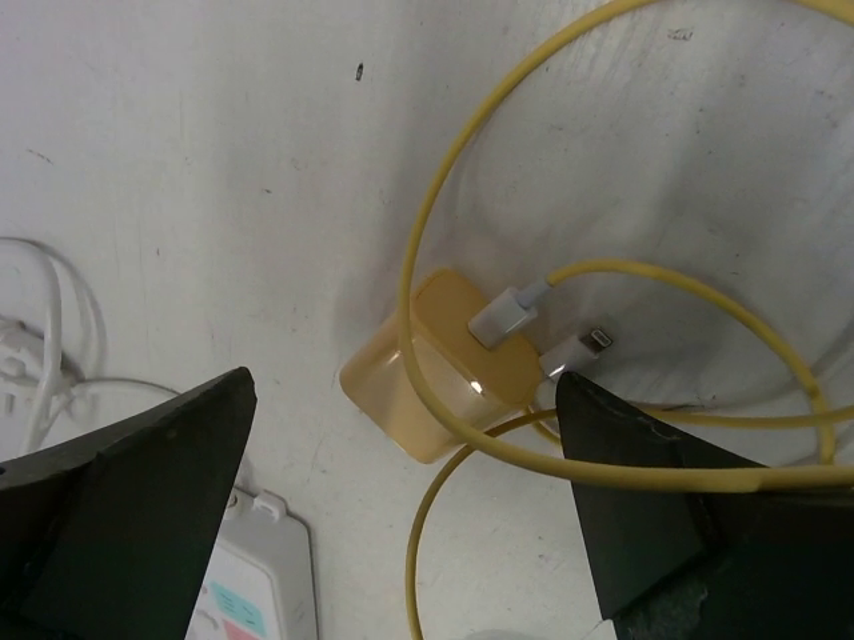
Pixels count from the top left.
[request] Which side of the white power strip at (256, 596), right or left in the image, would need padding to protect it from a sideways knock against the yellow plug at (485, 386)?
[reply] Right
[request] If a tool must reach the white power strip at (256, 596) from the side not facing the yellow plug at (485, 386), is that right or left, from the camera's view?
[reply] Left
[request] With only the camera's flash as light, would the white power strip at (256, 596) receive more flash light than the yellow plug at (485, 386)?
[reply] No
